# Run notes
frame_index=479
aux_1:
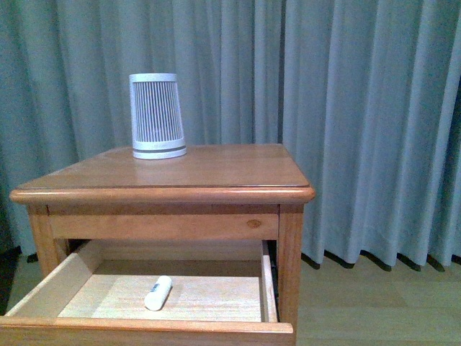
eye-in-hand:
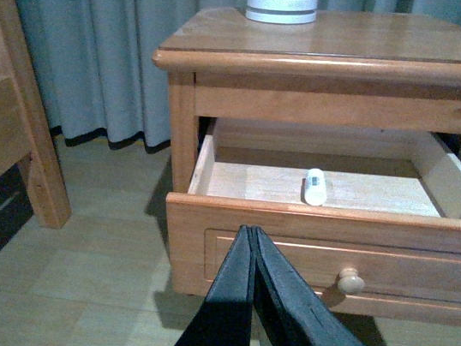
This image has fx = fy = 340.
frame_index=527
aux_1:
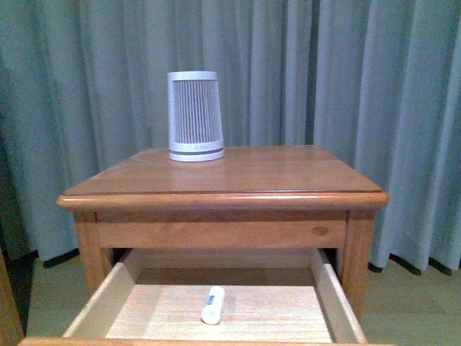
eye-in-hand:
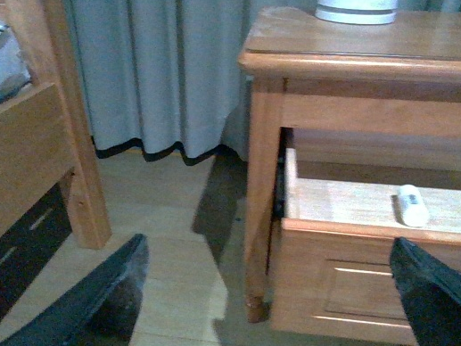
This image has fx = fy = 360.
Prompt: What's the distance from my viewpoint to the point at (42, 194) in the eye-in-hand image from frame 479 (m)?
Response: 0.777 m.

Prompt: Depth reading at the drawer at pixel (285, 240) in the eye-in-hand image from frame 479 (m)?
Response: 0.340 m.

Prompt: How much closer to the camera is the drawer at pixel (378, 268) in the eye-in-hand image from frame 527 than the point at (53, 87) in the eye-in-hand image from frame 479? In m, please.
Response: 0.710 m.

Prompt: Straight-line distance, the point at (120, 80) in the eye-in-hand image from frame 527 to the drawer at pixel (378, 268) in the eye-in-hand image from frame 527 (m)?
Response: 0.933 m.

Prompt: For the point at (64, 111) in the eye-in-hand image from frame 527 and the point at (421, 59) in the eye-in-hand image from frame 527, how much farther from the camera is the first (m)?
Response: 0.244 m.

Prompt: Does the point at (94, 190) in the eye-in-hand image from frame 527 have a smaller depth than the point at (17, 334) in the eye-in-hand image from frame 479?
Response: No.

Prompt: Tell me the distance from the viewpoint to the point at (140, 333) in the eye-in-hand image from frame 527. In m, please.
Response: 0.626 m.

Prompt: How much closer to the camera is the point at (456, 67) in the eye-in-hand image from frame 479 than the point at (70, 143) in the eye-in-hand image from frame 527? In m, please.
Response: 0.261 m.

